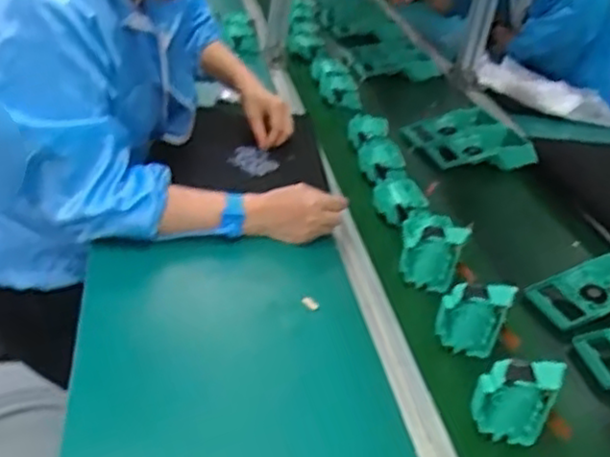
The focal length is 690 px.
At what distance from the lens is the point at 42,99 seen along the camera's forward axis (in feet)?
2.461

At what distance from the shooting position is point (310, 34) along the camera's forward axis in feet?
5.822

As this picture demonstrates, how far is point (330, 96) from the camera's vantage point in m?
1.400

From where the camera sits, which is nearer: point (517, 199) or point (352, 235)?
point (352, 235)

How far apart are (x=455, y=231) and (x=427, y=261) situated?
4.9 centimetres

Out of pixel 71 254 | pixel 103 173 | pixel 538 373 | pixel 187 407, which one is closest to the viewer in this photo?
pixel 538 373

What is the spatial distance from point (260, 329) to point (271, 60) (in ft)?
3.061

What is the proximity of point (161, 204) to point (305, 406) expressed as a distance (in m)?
0.299

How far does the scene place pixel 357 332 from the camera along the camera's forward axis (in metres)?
0.745

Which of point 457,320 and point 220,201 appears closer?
point 457,320

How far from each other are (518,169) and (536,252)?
0.155 m

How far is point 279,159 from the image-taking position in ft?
3.539

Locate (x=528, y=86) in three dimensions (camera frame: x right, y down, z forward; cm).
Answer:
(52.8, -33.4, 162.5)

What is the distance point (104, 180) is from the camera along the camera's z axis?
790 millimetres

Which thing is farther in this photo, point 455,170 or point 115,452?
point 455,170

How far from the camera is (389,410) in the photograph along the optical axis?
2.192 ft

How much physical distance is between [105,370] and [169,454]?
0.108m

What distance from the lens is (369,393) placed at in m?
0.686

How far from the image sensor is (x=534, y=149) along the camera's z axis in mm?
1245

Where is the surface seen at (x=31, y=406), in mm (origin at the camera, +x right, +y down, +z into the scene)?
(-570, 372, 1463)

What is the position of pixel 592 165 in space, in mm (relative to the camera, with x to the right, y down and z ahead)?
(518, -113, 1240)

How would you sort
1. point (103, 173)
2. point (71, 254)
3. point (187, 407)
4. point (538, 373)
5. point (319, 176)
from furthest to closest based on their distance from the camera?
1. point (319, 176)
2. point (71, 254)
3. point (103, 173)
4. point (187, 407)
5. point (538, 373)

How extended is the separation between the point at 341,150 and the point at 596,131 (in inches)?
26.88
